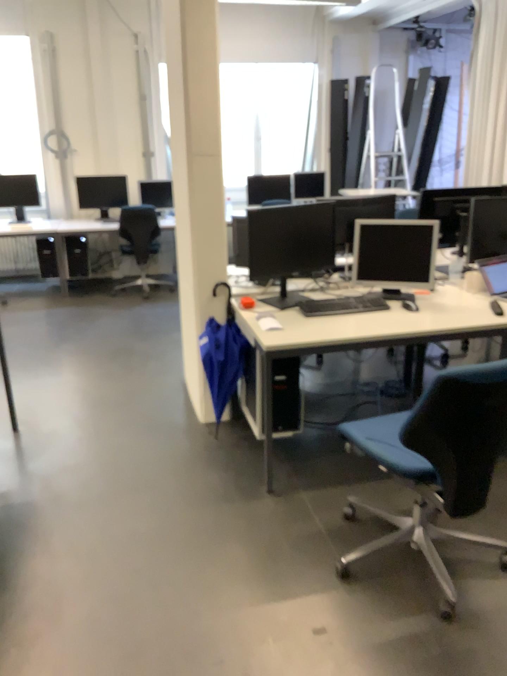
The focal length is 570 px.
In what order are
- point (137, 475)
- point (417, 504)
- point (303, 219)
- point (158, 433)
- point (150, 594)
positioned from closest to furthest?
point (150, 594) → point (417, 504) → point (137, 475) → point (303, 219) → point (158, 433)

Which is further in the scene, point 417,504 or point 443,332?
point 443,332

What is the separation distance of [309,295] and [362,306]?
0.99 ft

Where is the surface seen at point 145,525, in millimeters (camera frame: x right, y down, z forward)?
(-455, 827, 2406)

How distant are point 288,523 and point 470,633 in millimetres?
808

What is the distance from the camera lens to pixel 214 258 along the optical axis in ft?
9.96

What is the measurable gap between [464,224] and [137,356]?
250 cm

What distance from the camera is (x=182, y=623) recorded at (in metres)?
1.92

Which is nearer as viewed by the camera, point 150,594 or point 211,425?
point 150,594

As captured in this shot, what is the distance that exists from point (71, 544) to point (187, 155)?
1.88 metres

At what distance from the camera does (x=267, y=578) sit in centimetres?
211

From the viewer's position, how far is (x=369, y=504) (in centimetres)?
246

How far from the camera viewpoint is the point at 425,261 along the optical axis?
3018mm

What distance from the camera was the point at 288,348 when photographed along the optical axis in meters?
2.47

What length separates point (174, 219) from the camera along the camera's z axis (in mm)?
3014

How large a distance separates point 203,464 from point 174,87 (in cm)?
188

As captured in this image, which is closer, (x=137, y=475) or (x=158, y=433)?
(x=137, y=475)

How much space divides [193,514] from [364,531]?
735 mm

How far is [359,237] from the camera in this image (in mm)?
3074

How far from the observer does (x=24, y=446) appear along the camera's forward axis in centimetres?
307

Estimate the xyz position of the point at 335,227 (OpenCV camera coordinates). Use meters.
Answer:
(0.48, -0.60, 3.27)

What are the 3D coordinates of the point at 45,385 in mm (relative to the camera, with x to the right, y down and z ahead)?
(-1403, 372, 3836)

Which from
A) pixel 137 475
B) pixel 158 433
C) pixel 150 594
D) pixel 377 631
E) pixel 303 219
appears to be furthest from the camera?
pixel 158 433
